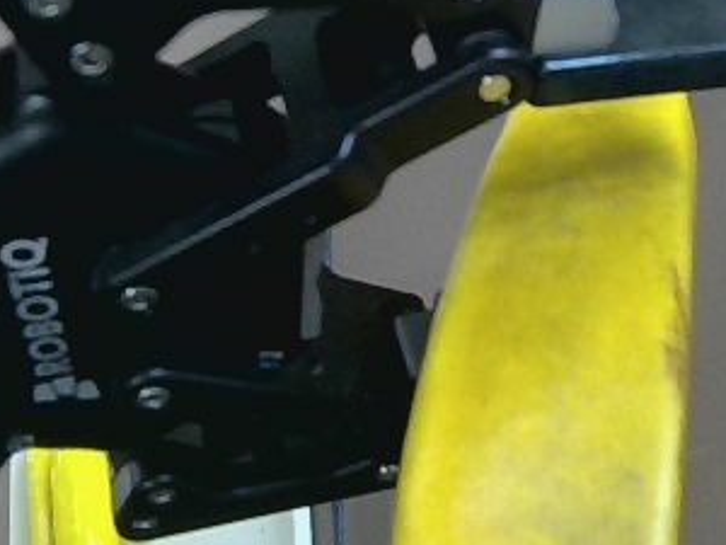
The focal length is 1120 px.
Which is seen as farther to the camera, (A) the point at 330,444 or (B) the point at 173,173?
(A) the point at 330,444

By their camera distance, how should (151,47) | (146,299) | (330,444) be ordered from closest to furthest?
(151,47), (146,299), (330,444)

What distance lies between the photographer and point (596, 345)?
0.467ft

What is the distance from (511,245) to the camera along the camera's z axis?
15.4 cm

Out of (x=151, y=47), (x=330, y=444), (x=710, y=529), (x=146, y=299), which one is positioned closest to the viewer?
(x=151, y=47)

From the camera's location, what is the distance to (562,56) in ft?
0.484

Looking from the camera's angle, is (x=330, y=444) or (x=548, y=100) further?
(x=330, y=444)

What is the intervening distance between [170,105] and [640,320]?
0.226 ft

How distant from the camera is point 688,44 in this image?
0.496 ft

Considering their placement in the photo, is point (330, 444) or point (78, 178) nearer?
point (78, 178)

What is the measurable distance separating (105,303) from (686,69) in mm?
90

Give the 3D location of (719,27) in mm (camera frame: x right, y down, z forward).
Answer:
(50, -34, 154)

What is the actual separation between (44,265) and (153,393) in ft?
0.101

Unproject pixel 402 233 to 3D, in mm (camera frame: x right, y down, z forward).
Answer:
(19, -19, 532)

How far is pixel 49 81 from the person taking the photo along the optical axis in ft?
0.473

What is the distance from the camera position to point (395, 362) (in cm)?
20.0

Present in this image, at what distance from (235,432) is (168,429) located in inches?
0.47

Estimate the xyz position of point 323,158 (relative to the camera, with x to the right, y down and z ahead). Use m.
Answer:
(-0.005, -0.016, 0.153)

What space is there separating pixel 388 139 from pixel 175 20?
33mm

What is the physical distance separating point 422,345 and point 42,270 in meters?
0.069

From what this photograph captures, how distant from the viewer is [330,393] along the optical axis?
0.193m

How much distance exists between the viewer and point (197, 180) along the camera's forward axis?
0.160 m

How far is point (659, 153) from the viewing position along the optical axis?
0.162 meters
